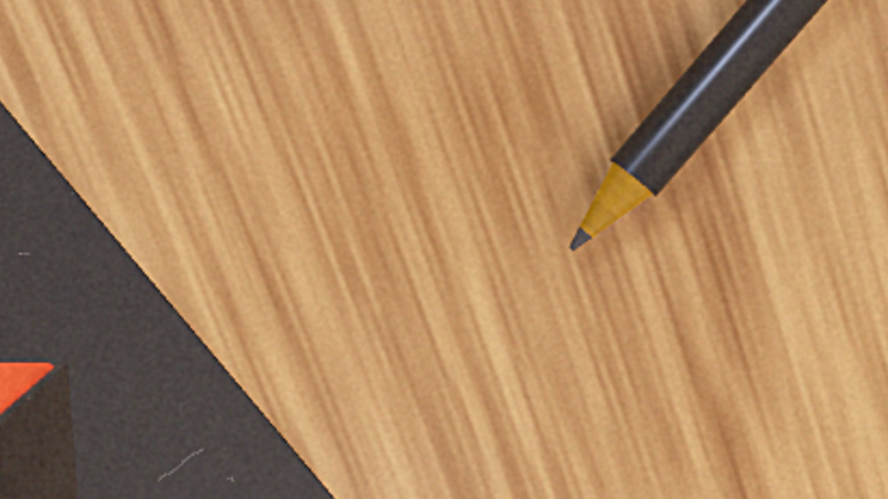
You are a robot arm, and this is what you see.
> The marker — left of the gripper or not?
No.
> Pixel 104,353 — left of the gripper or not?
Yes.
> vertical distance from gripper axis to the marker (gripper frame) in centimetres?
Up 4.8 centimetres.
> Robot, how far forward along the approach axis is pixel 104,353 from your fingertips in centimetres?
10.8 centimetres.
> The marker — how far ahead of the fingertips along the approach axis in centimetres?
9.2 centimetres.
